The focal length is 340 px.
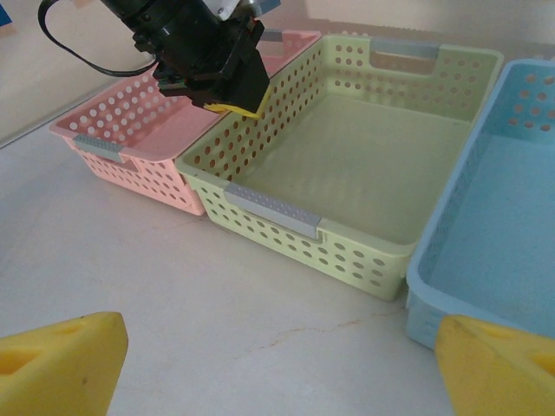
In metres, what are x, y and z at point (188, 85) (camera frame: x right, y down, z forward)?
(-0.075, -0.106, 0.293)

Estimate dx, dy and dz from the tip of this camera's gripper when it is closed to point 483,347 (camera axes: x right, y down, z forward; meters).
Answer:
(0.044, -0.003, -0.020)

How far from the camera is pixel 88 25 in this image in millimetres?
659

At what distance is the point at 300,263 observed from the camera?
0.987 feet

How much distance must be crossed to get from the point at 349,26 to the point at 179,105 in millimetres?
268

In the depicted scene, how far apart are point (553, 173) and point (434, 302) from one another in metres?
0.246

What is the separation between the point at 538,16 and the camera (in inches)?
13.53

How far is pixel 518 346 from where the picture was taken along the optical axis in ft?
0.237

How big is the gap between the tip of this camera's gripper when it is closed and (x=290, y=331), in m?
0.179

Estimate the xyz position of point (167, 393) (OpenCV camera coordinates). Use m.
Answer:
(-0.078, 0.134, 0.244)

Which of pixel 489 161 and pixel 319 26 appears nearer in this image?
pixel 489 161

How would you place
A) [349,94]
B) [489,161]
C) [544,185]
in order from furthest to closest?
1. [349,94]
2. [489,161]
3. [544,185]

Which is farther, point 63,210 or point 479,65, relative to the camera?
point 63,210

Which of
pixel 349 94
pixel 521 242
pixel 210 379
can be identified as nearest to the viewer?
pixel 210 379

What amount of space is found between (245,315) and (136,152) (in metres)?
0.174

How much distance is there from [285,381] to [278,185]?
0.643ft

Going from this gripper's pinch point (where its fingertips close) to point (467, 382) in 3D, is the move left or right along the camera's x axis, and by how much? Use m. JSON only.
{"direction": "right", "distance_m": 0.044}

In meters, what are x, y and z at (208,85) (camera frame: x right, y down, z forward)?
(-0.056, -0.102, 0.283)

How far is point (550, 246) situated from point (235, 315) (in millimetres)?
261

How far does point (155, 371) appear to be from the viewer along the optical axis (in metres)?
0.256

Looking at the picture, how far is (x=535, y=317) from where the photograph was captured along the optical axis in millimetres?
238

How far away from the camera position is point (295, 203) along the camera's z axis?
0.347m

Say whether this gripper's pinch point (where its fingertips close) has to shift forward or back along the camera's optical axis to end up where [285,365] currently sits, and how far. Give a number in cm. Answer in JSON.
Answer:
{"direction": "forward", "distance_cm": 15.1}

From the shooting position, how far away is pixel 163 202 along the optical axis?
1.178ft

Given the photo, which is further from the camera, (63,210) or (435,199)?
(63,210)

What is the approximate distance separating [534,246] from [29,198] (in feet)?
1.796

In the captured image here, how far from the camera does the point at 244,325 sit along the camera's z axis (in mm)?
271
